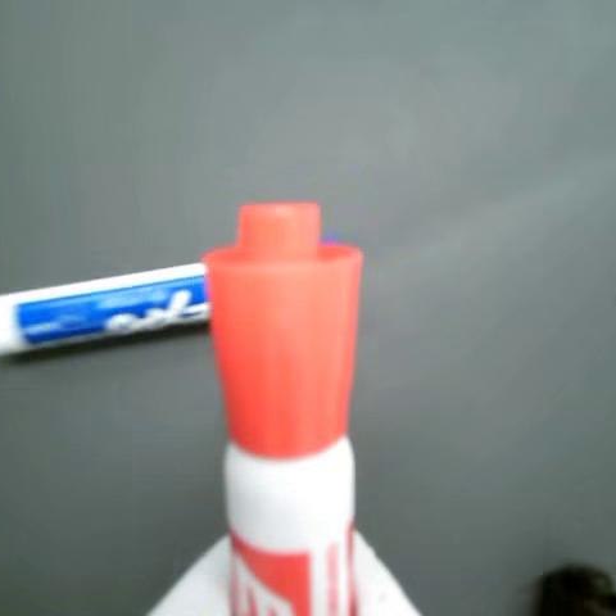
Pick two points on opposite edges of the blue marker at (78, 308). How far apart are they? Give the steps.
Physical span ≈ 1.8 cm
Opposite edges: (75, 282), (84, 342)
Span in the image = √((84 - 75)² + (342 - 282)²) = 61 px
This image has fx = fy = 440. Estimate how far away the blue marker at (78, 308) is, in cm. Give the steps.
Distance = focal length × physical span / span in the image = 440 × 1.8 / 61 = 13.0 cm
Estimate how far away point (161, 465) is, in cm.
14.6
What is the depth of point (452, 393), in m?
0.134
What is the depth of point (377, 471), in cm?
13.8
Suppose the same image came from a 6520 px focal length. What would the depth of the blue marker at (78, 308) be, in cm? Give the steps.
Distance = focal length × physical span / span in the image = 6520 × 1.8 / 61 = 192.4 cm
